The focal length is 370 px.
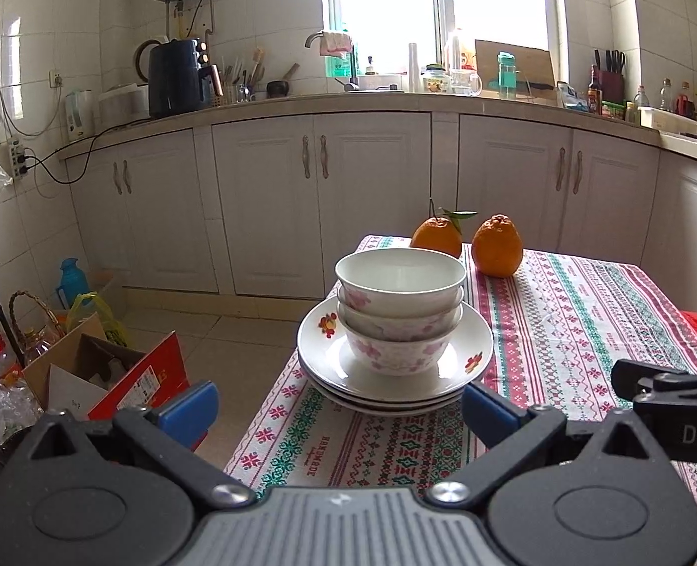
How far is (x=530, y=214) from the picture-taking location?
1.13 m

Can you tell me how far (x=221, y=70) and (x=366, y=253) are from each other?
1.63m

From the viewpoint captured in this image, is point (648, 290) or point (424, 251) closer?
point (424, 251)

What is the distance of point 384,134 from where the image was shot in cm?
110.8

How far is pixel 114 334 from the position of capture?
3.503ft

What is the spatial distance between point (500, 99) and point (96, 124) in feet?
5.50

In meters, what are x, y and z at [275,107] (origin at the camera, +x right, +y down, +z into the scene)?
(-0.234, -0.573, 1.105)

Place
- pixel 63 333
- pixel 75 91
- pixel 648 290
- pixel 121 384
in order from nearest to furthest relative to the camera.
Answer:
pixel 648 290 → pixel 121 384 → pixel 63 333 → pixel 75 91

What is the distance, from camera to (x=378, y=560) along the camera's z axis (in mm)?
39

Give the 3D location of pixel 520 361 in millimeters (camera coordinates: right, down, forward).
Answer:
(186, 83, 367)

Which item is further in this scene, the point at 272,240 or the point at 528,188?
the point at 272,240

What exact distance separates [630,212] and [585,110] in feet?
1.72

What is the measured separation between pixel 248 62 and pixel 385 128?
85.7 cm

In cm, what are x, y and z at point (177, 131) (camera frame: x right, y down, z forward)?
(-62.9, -56.9, 120.2)

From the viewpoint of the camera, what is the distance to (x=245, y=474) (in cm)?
25.2

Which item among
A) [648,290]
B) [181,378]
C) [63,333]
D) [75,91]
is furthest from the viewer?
[75,91]

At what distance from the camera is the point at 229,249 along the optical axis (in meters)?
1.40

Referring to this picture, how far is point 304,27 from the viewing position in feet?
4.55

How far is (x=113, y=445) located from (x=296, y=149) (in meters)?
1.21

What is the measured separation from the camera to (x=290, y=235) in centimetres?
132.6

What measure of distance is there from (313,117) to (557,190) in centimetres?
83.1

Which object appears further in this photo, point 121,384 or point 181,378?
point 181,378

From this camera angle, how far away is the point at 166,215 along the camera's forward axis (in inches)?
54.08
